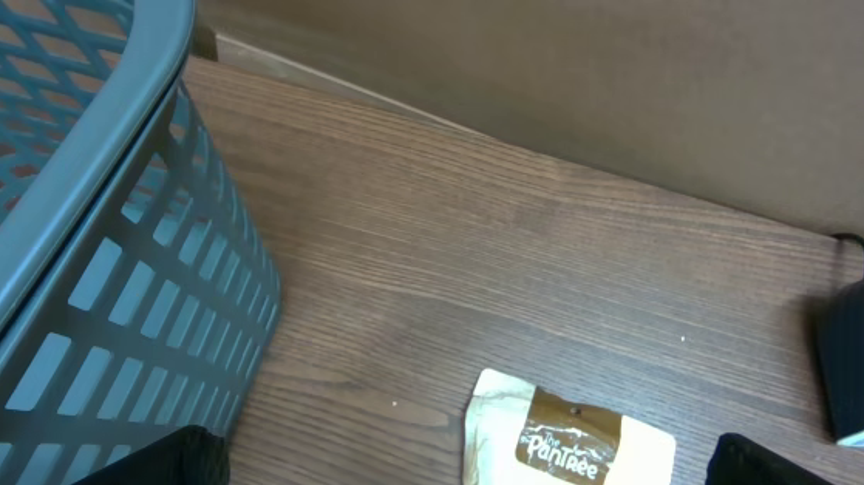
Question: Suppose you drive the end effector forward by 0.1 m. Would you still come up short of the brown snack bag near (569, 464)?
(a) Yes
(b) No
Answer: a

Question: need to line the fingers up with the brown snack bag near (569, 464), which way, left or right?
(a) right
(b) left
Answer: a

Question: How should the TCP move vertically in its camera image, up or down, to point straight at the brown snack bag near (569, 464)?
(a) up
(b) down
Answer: b

